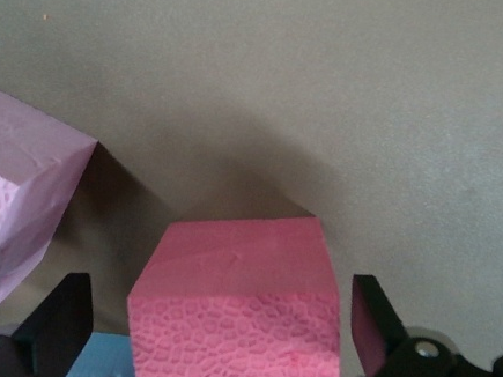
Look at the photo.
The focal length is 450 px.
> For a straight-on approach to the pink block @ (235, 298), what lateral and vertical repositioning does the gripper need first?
Translate 6 millimeters to the right and 20 millimeters up.
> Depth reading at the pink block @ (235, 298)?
I'd say 123 millimeters.
